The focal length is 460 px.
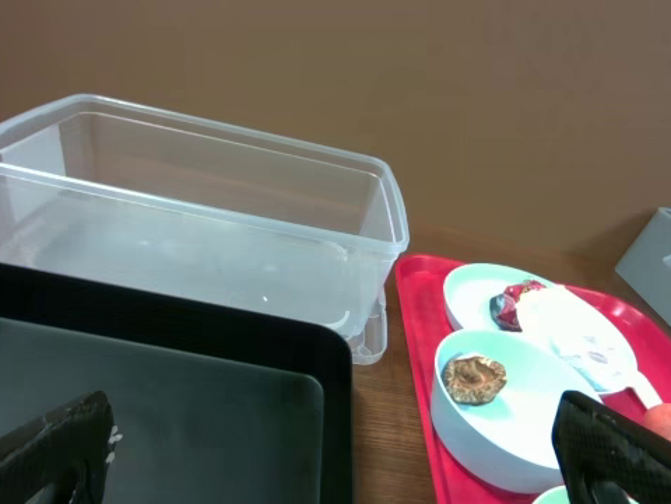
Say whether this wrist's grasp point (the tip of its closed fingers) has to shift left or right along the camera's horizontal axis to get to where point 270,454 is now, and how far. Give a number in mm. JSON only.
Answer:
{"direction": "left", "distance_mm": 38}

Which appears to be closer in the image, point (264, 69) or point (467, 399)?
point (467, 399)

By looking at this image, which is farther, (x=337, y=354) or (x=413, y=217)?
(x=413, y=217)

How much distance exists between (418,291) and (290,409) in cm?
21.1

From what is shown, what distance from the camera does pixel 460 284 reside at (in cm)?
47.6

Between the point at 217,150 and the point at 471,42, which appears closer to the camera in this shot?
the point at 217,150

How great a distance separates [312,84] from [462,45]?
0.18 metres

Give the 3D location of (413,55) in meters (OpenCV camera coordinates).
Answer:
(0.090, -0.228, 0.525)

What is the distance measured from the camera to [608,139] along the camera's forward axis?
56.8cm

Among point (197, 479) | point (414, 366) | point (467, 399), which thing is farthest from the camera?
point (414, 366)

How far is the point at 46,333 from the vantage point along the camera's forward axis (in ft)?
1.01

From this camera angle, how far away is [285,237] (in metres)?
0.31

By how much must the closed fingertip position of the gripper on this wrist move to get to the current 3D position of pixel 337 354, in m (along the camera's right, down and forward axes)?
(0.002, 0.037, 0.218)

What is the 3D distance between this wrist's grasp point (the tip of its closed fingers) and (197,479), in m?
0.19

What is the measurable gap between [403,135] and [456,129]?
6.7cm

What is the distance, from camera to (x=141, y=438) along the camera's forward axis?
25.8 cm

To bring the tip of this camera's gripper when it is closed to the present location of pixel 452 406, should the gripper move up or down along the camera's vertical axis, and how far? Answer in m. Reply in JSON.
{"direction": "down", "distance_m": 0.062}

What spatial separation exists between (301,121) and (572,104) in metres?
0.33

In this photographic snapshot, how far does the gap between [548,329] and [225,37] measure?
0.47 metres

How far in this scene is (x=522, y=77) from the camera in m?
0.53

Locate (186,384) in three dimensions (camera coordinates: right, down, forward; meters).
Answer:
(-0.098, 0.087, 0.298)

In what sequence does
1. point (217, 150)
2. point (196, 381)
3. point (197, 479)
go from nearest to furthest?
1. point (197, 479)
2. point (196, 381)
3. point (217, 150)

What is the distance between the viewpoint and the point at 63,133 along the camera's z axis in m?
0.41

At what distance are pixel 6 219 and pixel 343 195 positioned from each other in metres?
0.29

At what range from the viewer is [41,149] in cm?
38.4

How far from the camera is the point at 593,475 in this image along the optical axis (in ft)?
0.27

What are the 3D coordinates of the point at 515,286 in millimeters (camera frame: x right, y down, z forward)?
(191, 37, 480)
